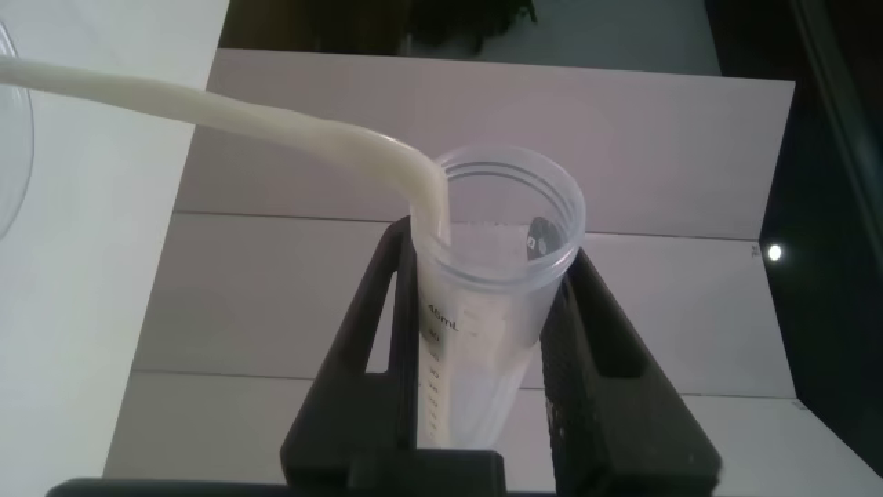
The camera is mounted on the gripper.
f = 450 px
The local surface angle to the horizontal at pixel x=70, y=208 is 0 deg.
